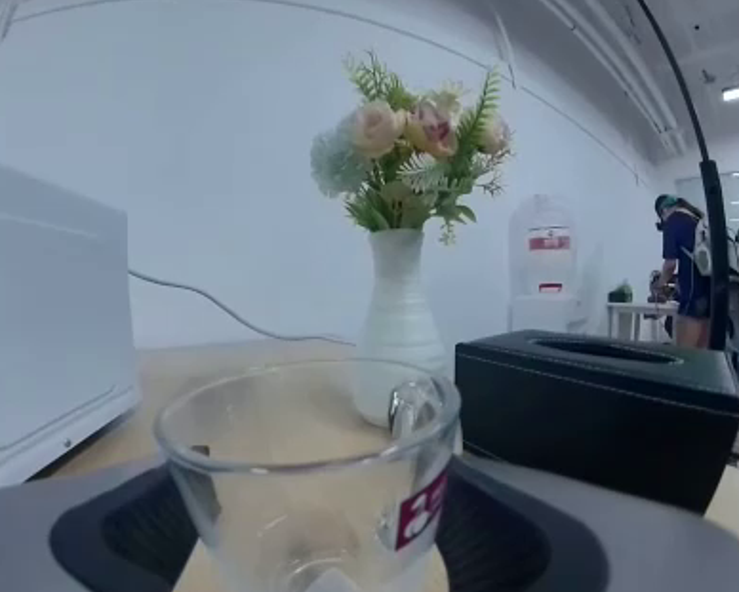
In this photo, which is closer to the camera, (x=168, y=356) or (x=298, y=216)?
(x=168, y=356)

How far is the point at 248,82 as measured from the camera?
85.2 cm

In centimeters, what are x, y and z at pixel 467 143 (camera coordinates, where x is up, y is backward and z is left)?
(11.8, -21.2, -7.9)

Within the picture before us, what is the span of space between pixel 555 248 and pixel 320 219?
111.0 cm

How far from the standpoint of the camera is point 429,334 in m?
0.285

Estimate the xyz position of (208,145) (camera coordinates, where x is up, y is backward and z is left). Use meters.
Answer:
(0.509, -0.792, 0.508)

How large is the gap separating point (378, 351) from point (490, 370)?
0.105 m

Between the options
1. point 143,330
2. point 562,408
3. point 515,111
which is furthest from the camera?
point 515,111

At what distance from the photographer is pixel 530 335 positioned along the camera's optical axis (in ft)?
0.887

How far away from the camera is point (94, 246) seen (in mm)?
212

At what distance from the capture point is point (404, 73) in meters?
1.181

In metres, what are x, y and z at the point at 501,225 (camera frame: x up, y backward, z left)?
(0.359, -1.434, -0.680)

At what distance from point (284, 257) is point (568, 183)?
78.70 inches

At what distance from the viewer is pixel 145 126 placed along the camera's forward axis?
689 millimetres

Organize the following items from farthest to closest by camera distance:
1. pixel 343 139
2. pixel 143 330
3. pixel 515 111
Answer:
pixel 515 111 → pixel 143 330 → pixel 343 139

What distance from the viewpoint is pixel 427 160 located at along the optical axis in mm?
206

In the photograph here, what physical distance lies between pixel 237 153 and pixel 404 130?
86.8 centimetres

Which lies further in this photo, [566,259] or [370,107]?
[566,259]

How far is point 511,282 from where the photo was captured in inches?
57.92

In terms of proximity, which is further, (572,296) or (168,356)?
(572,296)

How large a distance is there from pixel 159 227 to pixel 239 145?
0.382 meters

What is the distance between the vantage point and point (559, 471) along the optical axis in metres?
0.169

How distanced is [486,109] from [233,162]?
0.885 m
